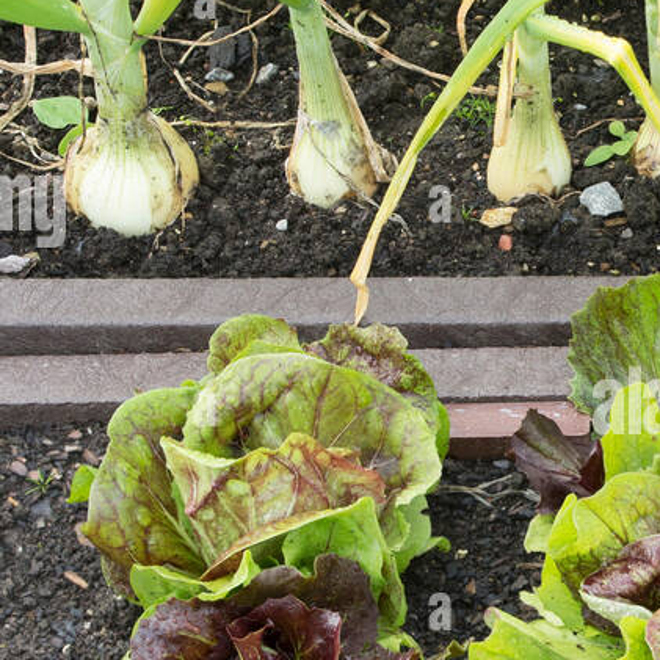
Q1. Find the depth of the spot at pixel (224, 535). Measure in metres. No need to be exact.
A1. 1.8 metres

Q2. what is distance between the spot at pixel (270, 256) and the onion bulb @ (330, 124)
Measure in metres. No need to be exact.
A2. 0.1 metres

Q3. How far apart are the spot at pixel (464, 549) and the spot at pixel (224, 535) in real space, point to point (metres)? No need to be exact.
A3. 0.2 metres

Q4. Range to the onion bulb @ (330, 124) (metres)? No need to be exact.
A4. 2.1 metres

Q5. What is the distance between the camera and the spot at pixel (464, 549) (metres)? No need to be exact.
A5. 2.0 metres

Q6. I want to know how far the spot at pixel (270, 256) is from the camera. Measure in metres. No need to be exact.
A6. 2.1 metres

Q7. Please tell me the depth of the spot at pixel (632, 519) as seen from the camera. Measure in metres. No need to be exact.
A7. 1.8 metres

